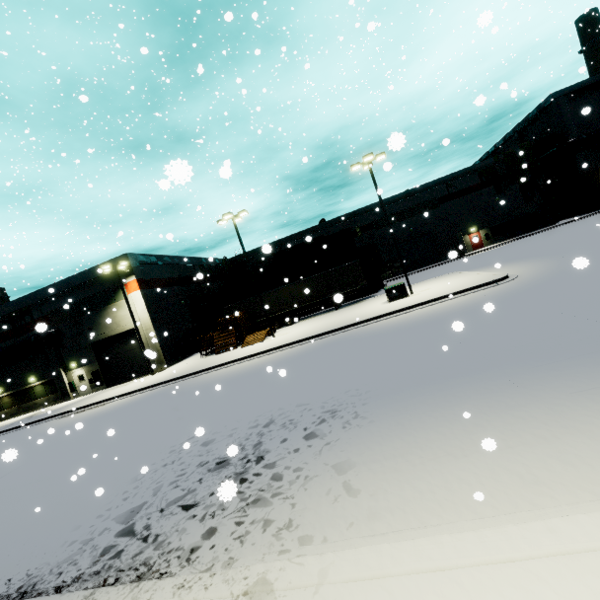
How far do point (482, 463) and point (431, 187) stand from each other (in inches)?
1768

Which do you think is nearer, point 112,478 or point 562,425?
point 562,425

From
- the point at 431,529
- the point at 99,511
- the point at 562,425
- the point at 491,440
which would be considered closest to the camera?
the point at 491,440

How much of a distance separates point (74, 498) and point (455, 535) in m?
9.33

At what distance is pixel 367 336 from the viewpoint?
1530 cm

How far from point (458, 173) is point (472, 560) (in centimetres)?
4785

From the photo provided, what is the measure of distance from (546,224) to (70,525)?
52.5 m

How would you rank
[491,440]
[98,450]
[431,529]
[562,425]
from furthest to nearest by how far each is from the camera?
[98,450], [562,425], [431,529], [491,440]

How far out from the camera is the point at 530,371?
266 inches

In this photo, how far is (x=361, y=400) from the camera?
8226 mm

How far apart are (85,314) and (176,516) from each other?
29820 mm

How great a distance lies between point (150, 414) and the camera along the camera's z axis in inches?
569

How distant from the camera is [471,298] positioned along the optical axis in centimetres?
1573

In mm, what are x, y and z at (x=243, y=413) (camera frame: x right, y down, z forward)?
(-1836, 3692, 10280)

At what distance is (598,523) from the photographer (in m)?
2.97

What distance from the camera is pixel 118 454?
10.5 meters

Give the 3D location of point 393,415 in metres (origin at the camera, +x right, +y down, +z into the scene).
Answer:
(2.02, 2.51, 6.87)

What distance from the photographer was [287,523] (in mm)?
4767

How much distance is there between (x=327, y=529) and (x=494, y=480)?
235 centimetres

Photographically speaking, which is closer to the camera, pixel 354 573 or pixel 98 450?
pixel 354 573

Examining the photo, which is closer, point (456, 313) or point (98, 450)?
point (98, 450)

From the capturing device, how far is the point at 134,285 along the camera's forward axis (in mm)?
28112

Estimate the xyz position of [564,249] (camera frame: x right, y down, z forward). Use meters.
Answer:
(17.47, -3.35, 20.81)
